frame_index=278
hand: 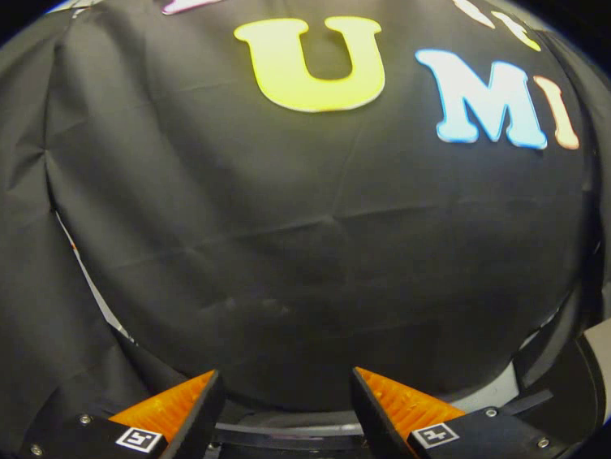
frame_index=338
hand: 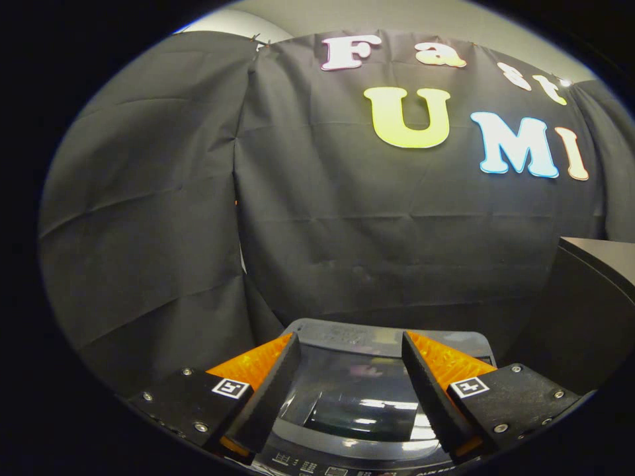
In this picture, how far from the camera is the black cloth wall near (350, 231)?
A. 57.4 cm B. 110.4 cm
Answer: A
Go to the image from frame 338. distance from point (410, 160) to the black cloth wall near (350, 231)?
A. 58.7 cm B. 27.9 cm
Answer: B
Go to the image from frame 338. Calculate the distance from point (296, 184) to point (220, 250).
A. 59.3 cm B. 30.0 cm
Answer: B
